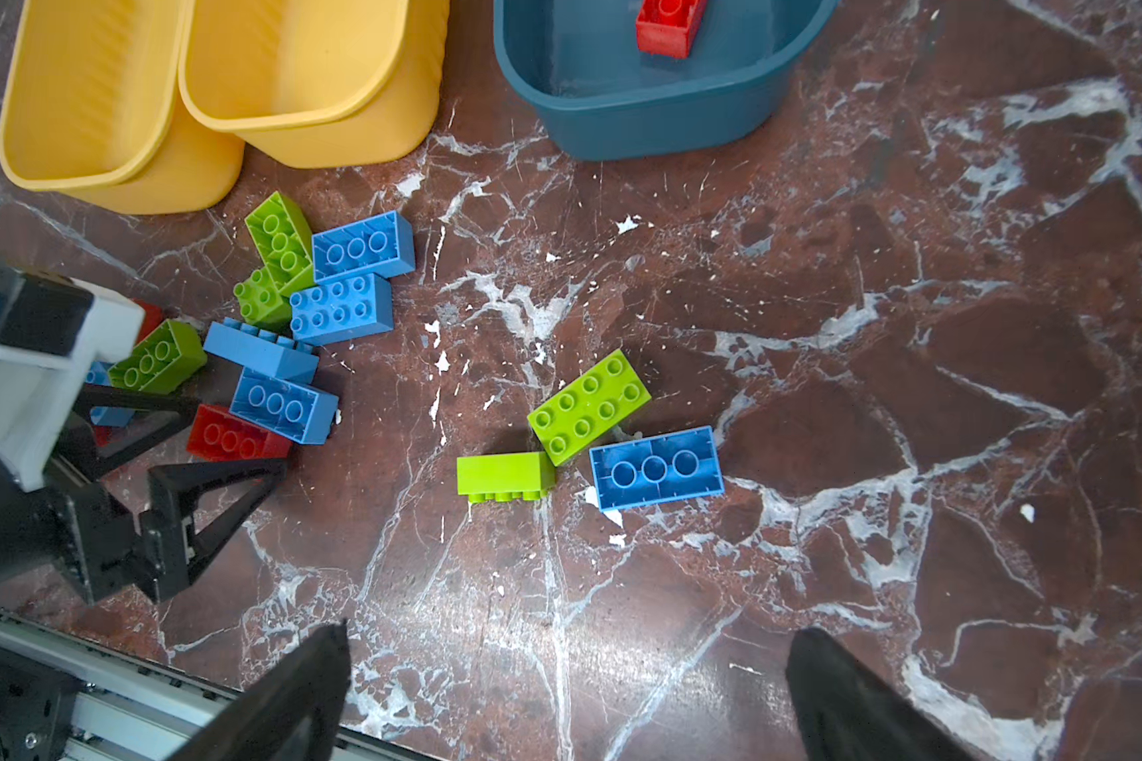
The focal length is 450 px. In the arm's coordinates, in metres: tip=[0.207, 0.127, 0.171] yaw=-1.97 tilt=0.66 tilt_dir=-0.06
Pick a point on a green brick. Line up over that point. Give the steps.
Green brick: at (589, 407)
Where the gripper would land: (631, 531)
Gap right in the picture ≈ -0.020 m
Gap up in the picture ≈ 0.064 m
Picture right, in the arm's axes = (cos(yaw), sin(yaw)) = (cos(-1.97), sin(-1.97)) = (-0.389, -0.921)
Picture up, in the arm's axes = (-sin(yaw), cos(yaw)) = (0.921, -0.389)
Move = gap right · picture right + gap up · picture up = -0.020 · (-0.389, -0.921) + 0.064 · (0.921, -0.389) = (0.067, -0.006) m
Target = tip + move = (0.207, 0.127) + (0.067, -0.006) = (0.274, 0.121) m
Distance to move = √(0.067² + (-0.006)²) = 0.067 m
Lined up before the move (within 0.02 m)? 0.067 ≥ 0.02, so no
